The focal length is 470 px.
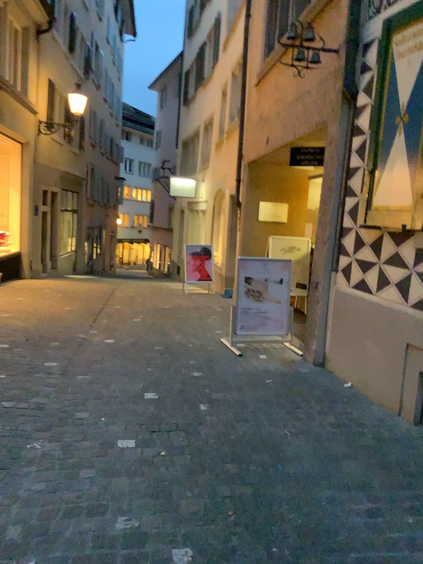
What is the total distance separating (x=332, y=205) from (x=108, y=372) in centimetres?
256

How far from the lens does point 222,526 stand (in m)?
2.05

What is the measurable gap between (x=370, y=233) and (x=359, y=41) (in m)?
1.74

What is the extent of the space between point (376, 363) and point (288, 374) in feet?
2.94

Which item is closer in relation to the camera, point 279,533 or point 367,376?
point 279,533

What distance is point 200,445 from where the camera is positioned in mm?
2781

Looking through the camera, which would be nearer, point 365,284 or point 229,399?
point 229,399

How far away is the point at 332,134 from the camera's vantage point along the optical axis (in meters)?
4.43

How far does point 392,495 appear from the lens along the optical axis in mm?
2369

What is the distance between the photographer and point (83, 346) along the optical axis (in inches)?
191

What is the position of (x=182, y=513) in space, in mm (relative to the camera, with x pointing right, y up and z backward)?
(-126, -1078, -2119)

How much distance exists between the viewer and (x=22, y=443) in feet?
8.89

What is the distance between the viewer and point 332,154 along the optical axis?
4418 millimetres

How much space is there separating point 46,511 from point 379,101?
143 inches

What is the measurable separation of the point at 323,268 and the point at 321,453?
7.17ft

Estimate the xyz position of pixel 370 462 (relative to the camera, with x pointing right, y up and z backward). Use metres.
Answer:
(0.92, -1.08, -2.69)

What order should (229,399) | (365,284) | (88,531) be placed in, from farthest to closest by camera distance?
(365,284) > (229,399) > (88,531)

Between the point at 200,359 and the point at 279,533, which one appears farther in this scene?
the point at 200,359

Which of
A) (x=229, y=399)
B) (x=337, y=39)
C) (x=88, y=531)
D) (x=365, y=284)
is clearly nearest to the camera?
(x=88, y=531)

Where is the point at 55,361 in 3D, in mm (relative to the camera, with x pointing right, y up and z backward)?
(-1420, -780, -4262)

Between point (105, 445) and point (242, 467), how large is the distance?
0.81m

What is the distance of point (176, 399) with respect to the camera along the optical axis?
11.6ft

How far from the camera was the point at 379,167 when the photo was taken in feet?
12.3
